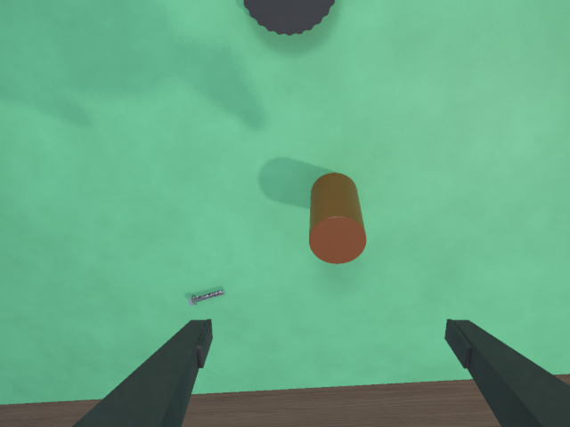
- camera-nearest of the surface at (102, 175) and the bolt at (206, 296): The surface at (102, 175).
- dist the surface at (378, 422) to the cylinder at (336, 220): 60.7 in.
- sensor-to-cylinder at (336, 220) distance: 8.7 in.
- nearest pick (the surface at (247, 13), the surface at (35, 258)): The surface at (247, 13).
